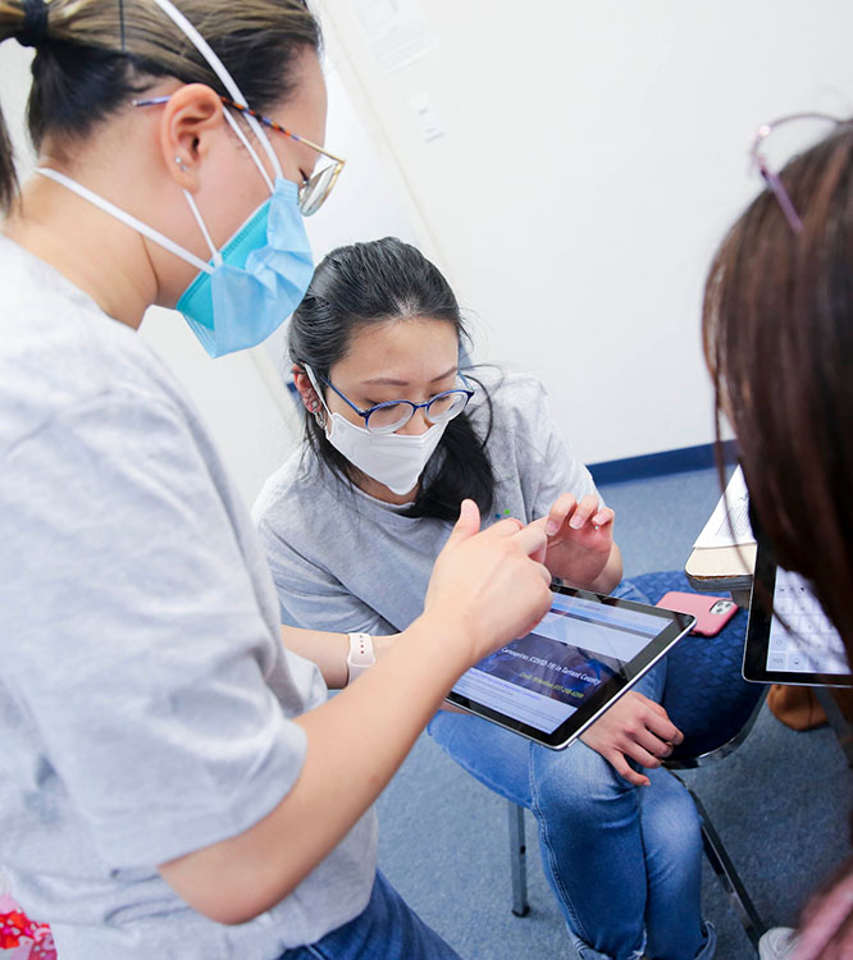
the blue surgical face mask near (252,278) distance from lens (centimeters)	66
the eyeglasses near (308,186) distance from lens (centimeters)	66
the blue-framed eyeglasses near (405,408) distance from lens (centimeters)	90
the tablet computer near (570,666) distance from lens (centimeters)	78
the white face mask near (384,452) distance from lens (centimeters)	92
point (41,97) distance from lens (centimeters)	57
